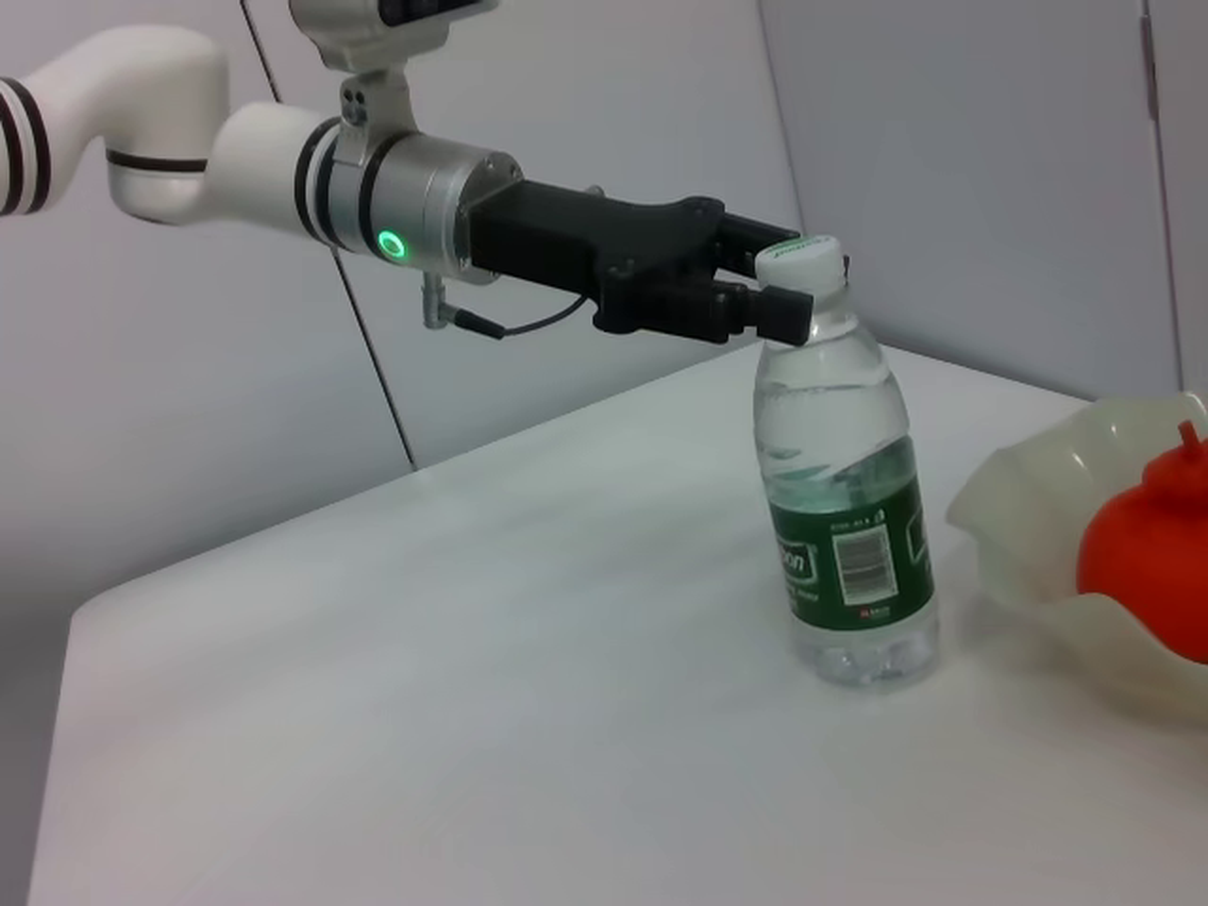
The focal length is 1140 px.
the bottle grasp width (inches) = 2.3
